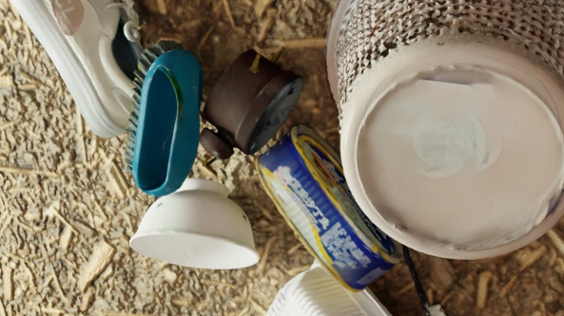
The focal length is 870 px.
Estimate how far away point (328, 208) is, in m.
0.731
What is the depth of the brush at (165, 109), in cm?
74.4
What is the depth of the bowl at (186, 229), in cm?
80.5
